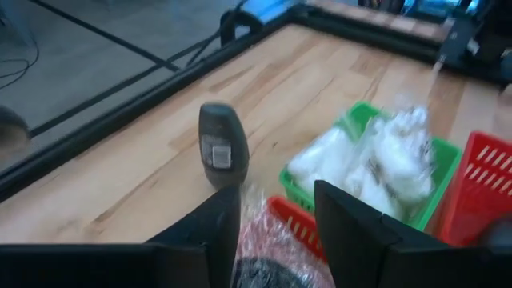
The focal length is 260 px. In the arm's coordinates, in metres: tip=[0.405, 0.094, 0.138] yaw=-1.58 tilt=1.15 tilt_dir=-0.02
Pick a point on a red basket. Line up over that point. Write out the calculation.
Red basket: at (478, 191)
Going straight down, the gripper lands at: (274, 257)
Error right in the image ≈ 0.234 m
Error up in the image ≈ 0.102 m
Image right, in the arm's axes = (cos(yaw), sin(yaw)) = (cos(-1.58), sin(-1.58)) = (-0.009, -1.000)
Image up, in the arm's axes = (-sin(yaw), cos(yaw)) = (1.000, -0.009)
Move = error right × image right + error up × image up = 0.234 × (-0.009, -1.000) + 0.102 × (1.000, -0.009) = (0.100, -0.235) m
Goal = tip + move = (0.405, 0.094) + (0.100, -0.235) = (0.505, -0.141) m
Length of the move = √(0.100² + (-0.235)²) = 0.255 m
Already lined up (within 0.02 m)? 0.255 ≥ 0.02, so no
